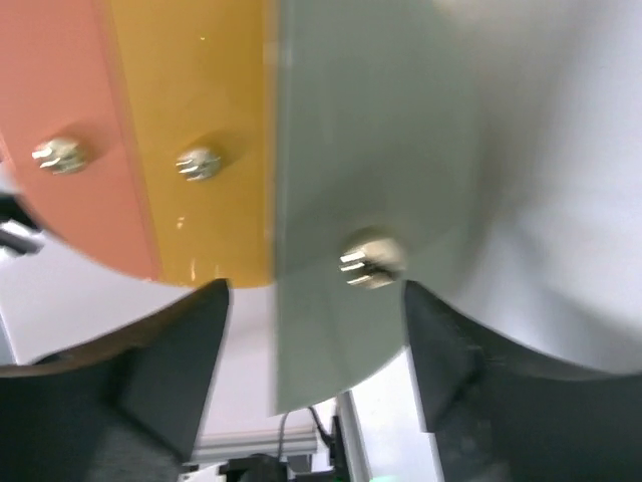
Which of point (x=115, y=269) and point (x=424, y=393) is at the greater distance from the camera? -> point (x=115, y=269)
Tell me how far into the scene point (x=28, y=51) sits, measured from the camera. -> 7.8 inches
How far into the scene is point (x=356, y=234), counting from the camera? -> 5.7 inches
Of point (x=417, y=292) and point (x=245, y=331), which sits deeper in the scene? -> point (x=245, y=331)
So how far is point (x=356, y=234) from point (x=112, y=232)? -> 7.8 inches
How far is point (x=112, y=232) from where the picture was taken? -> 10.5 inches
